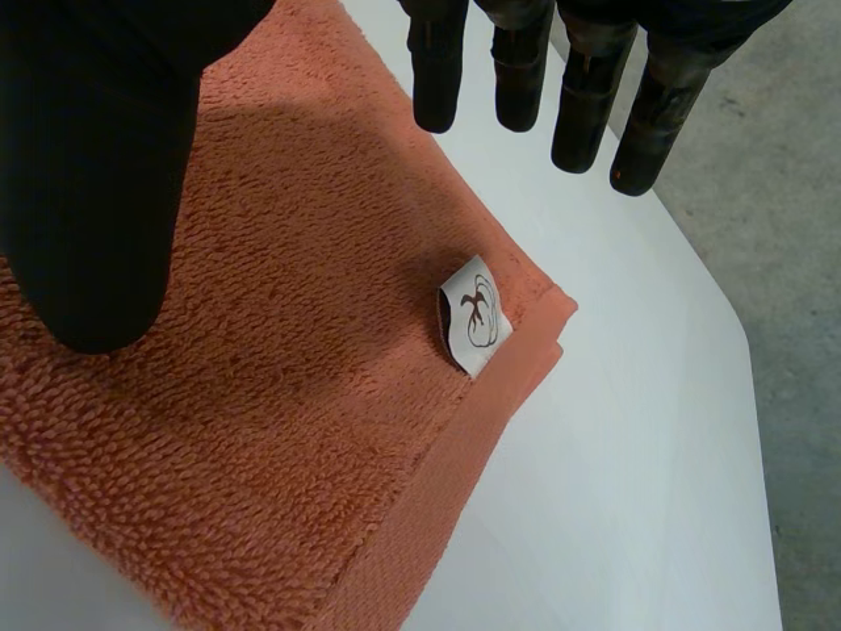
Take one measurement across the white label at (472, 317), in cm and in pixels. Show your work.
Real size: about 3.4 cm
Opposite edges: (455, 273), (488, 360)
Size in pixels = sqrt((488 - 455)^2 + (360 - 273)^2) = 93 px
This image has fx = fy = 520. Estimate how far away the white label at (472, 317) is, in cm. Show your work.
Depth = focal length * real size / size in pixels = 520 * 3.4 / 93 = 19.0 cm
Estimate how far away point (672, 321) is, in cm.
40.8
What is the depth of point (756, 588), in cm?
30.4
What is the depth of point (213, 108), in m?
0.15
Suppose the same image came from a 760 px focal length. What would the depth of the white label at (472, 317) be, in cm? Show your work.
Depth = focal length * real size / size in pixels = 760 * 3.4 / 93 = 27.8 cm
